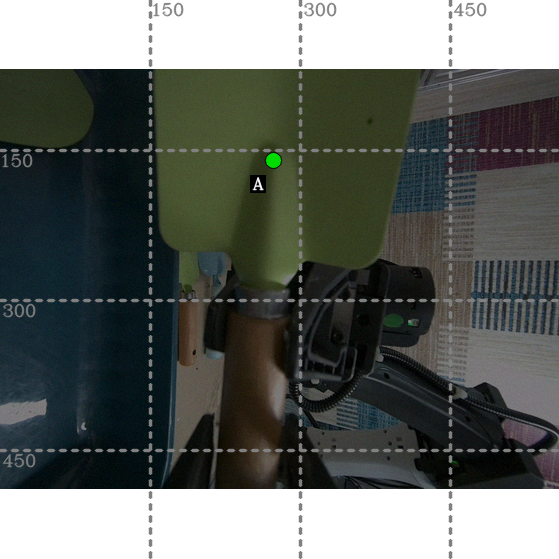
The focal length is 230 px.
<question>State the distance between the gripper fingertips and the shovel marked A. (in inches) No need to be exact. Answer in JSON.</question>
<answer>{"result_in": 3}</answer>
